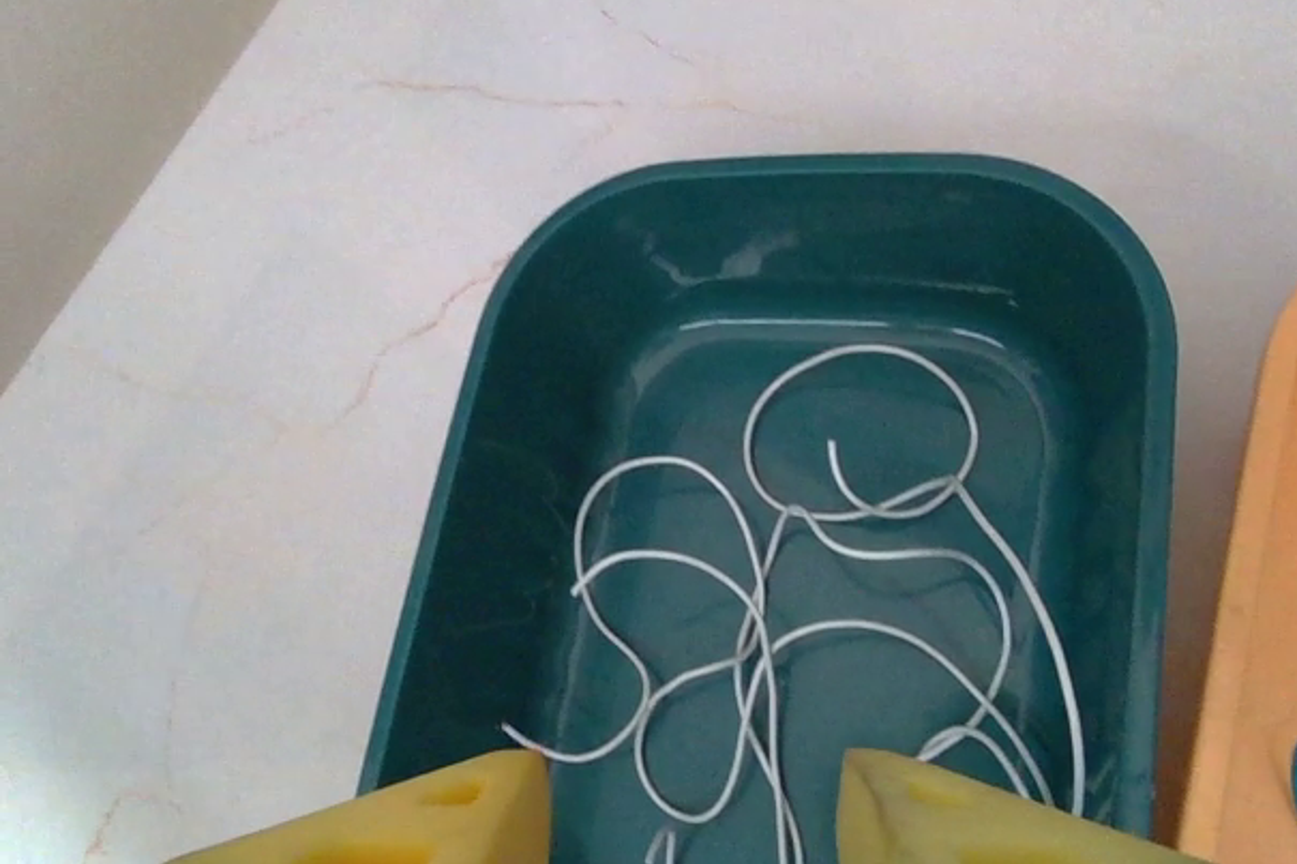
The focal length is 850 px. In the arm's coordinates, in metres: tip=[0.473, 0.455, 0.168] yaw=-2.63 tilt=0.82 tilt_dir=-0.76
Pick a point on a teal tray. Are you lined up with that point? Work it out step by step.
Teal tray: pixel (461, 513)
Going straight down, the gripper lands at: (852, 772)
Offset right in the image ≈ -0.088 m
Offset up in the image ≈ 0.063 m
Image right, in the arm's axes = (cos(yaw), sin(yaw)) = (cos(-2.63), sin(-2.63)) = (-0.872, -0.490)
Image up, in the arm's axes = (-sin(yaw), cos(yaw)) = (0.490, -0.872)
Move = offset right * image right + offset up * image up = -0.088 * (-0.872, -0.490) + 0.063 * (0.490, -0.872) = (0.108, -0.012) m
New position = tip + move = (0.473, 0.455) + (0.108, -0.012) = (0.581, 0.443) m
Length of the move = sqrt(0.108^2 + (-0.012)^2) = 0.109 m
Lined up (within 0.02 m)? 0.109 >= 0.02, so no
